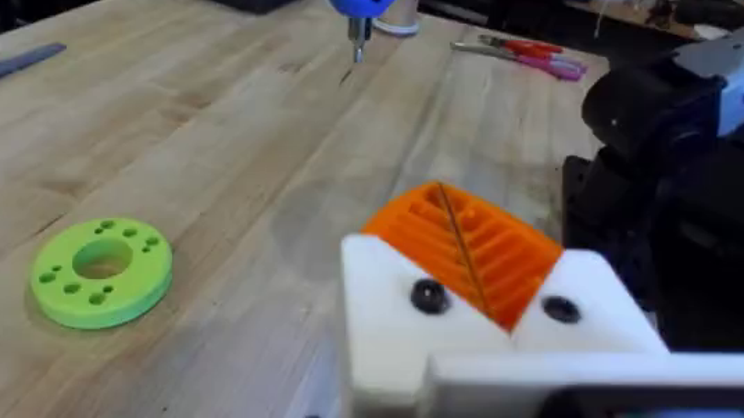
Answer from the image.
**Question:** Tell me if the lime-green disc is wider than 5 inches. Reply YES or NO.
**Answer:** NO

**Question:** Which sits further from the lens, the small black screw at pixel 428,292 or the lime-green disc?
**Answer:** the lime-green disc

**Question:** Q: distance between the lime-green disc at pixel 102,267 and the small black screw at pixel 428,292?
**Answer:** approx. 12.0 inches

